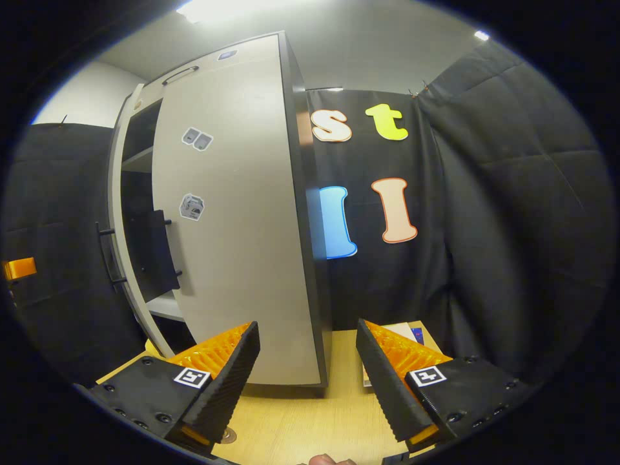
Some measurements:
Distance of the surface at (319, 166) from the lens?
79.2 cm
If I'm looking through this camera, how far away is the surface at (314, 219)?
36.2 cm
Length of the straight line joining the surface at (319, 166) and the surface at (309, 89)?
54.2 cm
which is deeper the surface at (309, 89) or the surface at (456, 175)
the surface at (309, 89)
Tell me the distance from the viewpoint to the surface at (365, 221).
79.7 cm
Distance between the surface at (398, 213) and the surface at (456, 175) please
33.7 cm
In this picture, how far from the camera is the surface at (398, 213)?
80.6 cm
Camera-to-surface at (251, 354) range?
11.4 cm
